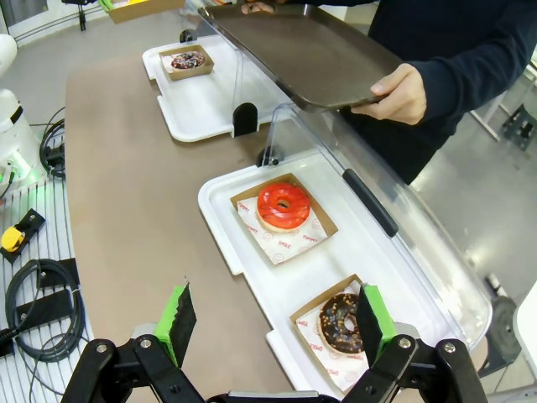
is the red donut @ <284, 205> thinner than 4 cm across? nope
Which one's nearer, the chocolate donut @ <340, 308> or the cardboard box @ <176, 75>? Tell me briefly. Closer: the chocolate donut
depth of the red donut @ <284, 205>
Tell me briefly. About 50.8 cm.
